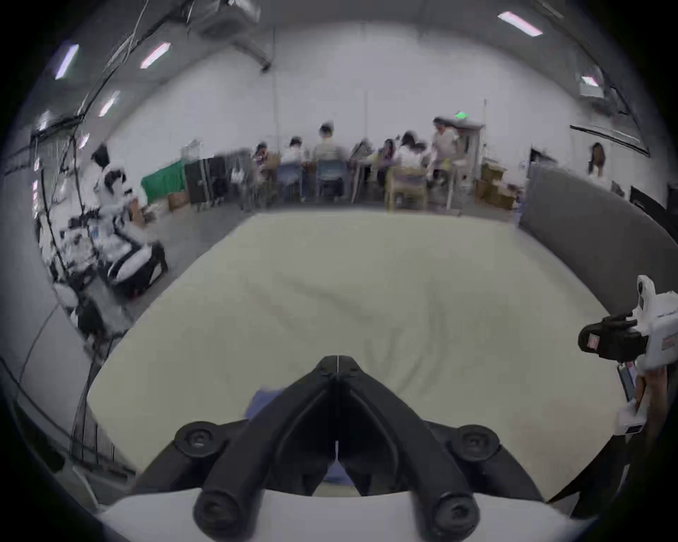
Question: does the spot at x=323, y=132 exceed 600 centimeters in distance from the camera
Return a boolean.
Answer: false

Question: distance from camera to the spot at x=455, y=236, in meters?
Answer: Around 0.923 meters.

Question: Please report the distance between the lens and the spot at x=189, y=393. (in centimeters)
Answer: It's 31.3 centimeters away.

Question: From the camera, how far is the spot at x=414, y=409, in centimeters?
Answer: The camera is 29.7 centimeters from the spot at x=414, y=409.

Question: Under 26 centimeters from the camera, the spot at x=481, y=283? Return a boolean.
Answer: false

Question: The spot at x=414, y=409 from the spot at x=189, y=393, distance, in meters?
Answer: Approximately 0.474 meters.

